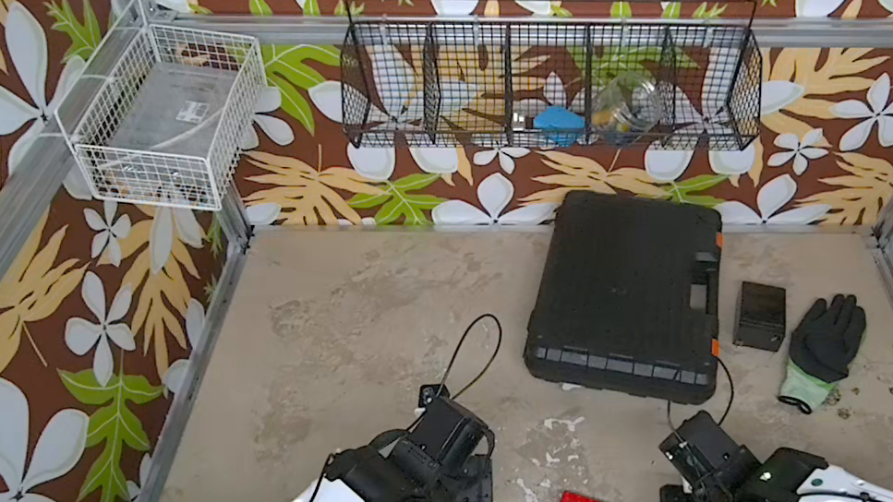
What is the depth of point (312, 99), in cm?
105.4
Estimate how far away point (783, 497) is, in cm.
60.2
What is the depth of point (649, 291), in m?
1.040
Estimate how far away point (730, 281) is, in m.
1.147
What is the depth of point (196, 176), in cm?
78.9
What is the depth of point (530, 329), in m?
1.017
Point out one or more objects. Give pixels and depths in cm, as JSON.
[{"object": "small black box", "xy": [762, 326], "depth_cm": 104.7}, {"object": "white wire basket", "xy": [163, 114], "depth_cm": 86.7}, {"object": "blue object in basket", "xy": [560, 124], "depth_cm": 96.2}, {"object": "black wire basket", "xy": [472, 73], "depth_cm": 97.7}, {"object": "black plastic tool case", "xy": [626, 300], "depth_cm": 103.0}, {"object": "black work glove", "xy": [823, 344], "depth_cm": 105.5}]
